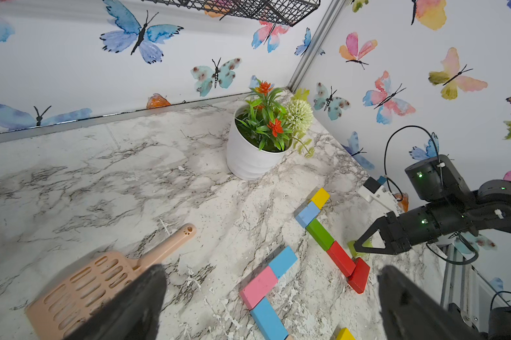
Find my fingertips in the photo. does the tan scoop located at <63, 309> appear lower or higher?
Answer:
lower
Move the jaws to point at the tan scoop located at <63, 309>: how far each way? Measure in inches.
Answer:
left 9.0, down 6.6
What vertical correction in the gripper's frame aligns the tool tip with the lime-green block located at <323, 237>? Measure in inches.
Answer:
down 10.8
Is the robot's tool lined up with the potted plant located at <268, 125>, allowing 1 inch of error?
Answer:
no
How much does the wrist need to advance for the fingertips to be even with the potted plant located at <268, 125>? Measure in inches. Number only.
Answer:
11.8
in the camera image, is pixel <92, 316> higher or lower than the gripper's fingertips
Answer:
lower
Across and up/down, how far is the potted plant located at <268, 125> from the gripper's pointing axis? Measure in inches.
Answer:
left 0.1, down 1.9
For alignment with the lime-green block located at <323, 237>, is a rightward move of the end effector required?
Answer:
yes
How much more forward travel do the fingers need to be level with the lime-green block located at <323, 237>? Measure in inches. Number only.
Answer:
10.7
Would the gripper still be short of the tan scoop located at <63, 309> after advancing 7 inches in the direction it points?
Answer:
no
